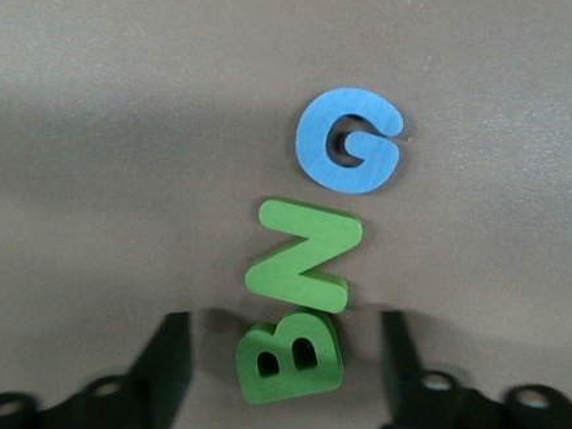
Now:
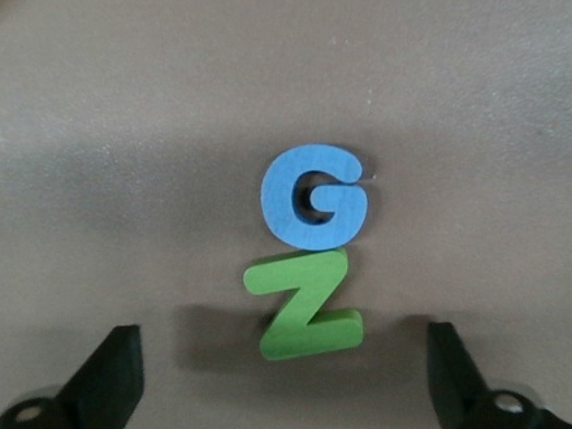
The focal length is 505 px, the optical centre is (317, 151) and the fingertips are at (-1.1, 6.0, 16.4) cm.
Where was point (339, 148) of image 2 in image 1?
[387, 101]
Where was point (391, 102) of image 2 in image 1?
[446, 74]
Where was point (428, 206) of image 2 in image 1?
[451, 181]
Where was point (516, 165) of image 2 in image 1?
[544, 168]
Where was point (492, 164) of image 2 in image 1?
[521, 160]
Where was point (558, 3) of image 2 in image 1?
out of view
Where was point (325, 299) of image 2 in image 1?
[326, 259]
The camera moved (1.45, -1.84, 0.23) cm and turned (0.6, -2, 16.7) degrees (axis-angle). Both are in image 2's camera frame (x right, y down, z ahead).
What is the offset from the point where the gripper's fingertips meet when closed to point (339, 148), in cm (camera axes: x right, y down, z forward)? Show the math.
Match in image 1: (387, 101)
Lens distortion: small
Without the rotation = (387, 101) rotated by (-0.6, 2, -16.7) degrees = (388, 85)
Disparity in y = 85 - 148 = -63 px
Pixels from centre = 85 - 151 = -66 px
Depth = (focal length · move down - pixels from centre · move ahead) / disparity = (505 · (-1.84) - (-66) · 0.23) / (-63) = (-929.2 - (-15.18)) / (-63) = -914.02 / (-63) = 14.5 cm
Right of the camera = (x - centre x) · depth / focal length = (339 - 317) · 14.5 / 505 = 0.6 cm
Down from the camera = (y - centre y) · depth / focal length = (148 - 151) · 14.5 / 505 = -0.1 cm
From the fingertips = (right, down, depth) - fingertips = (0.6, -0.1, 14.5) - (-1.1, 6.0, 16.4) = (1.7, -6.1, -1.9) cm
Between the fingers? no
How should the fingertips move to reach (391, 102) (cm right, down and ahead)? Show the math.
Match in image 1: (446, 74)
Lens distortion: small
Without the rotation = (446, 74) rotated by (-0.6, 2, -16.7) degrees = (437, 42)
Disparity in y = 42 - 102 = -60 px
Pixels from centre = 42 - 151 = -109 px
Depth = (focal length · move down - pixels from centre · move ahead) / disparity = (505 · (-1.84) - (-109) · 0.23) / (-60) = (-929.2 - (-25.07)) / (-60) = -904.13 / (-60) = 15.1 cm
Right of the camera = (x - centre x) · depth / focal length = (391 - 317) · 15.1 / 505 = 2.2 cm
Down from the camera = (y - centre y) · depth / focal length = (102 - 151) · 15.1 / 505 = -1.5 cm
From the fingertips = (right, down, depth) - fingertips = (2.2, -1.5, 15.1) - (-1.1, 6.0, 16.4) = (3.3, -7.5, -1.3) cm
Between the fingers? no
